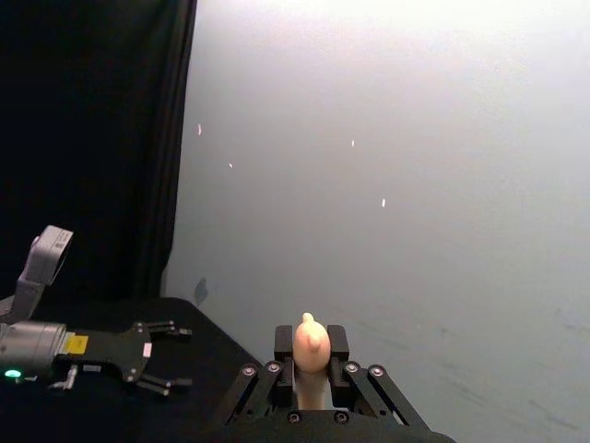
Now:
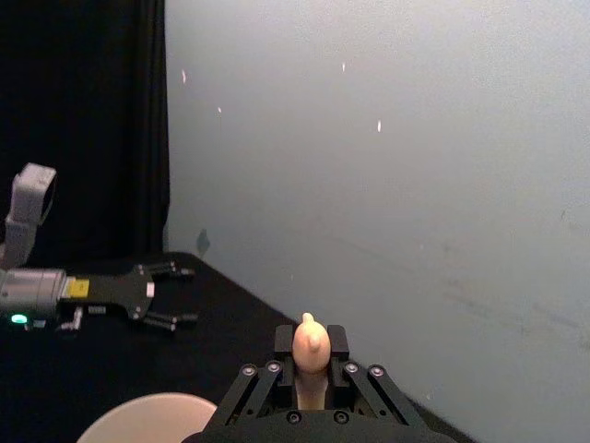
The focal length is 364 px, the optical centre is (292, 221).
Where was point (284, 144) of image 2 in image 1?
[290, 207]
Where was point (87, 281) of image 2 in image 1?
[85, 338]
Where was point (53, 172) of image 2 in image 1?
[70, 234]
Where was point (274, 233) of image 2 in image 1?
[273, 292]
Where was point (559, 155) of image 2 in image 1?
[554, 254]
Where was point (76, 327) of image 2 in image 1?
[69, 386]
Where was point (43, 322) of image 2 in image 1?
[35, 377]
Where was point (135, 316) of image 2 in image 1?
[130, 378]
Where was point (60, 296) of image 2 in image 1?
[57, 352]
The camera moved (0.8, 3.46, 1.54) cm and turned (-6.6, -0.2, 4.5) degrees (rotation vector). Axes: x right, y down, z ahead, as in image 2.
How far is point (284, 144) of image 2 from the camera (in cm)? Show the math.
In image 1: (290, 207)
Lens distortion: small
Without the rotation = (290, 207) rotated by (6.6, 0.2, -4.5) degrees = (288, 165)
Parallax in y = 165 - 144 = 21 px
Pixels from centre = 165 - 221 = -56 px
Depth = (focal length · move down - pixels from centre · move ahead) / parallax = (364 · 3.46 - (-56) · 1.54) / 21 = (1259.44 - (-86.24)) / 21 = 1345.68 / 21 = 64.1 cm
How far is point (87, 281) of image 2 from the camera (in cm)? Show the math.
In image 1: (85, 338)
Lens distortion: small
Without the rotation = (85, 338) rotated by (6.6, 0.2, -4.5) degrees = (101, 308)
Parallax in y = 308 - 281 = 27 px
Pixels from centre = 308 - 221 = 87 px
Depth = (focal length · move down - pixels from centre · move ahead) / parallax = (364 · 3.46 - 87 · 1.54) / 27 = (1259.44 - 133.98) / 27 = 1125.46 / 27 = 41.7 cm
